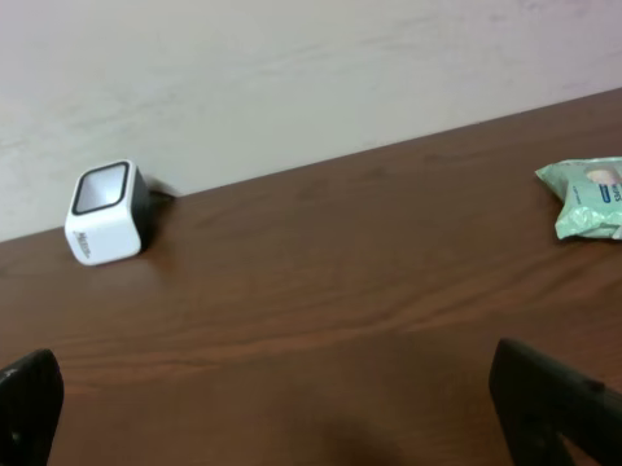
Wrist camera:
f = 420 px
**Question:** How far is the point at column 489, row 369 to the point at column 608, row 286, in cm?
**Answer:** 11 centimeters

**Question:** Between the point at column 399, row 364 and the point at column 92, row 106, which is at greater depth?
**Answer:** the point at column 92, row 106

**Question:** Which lies at a shorter distance from the camera: the point at column 294, row 398 or the point at column 322, row 152?
**Answer:** the point at column 294, row 398

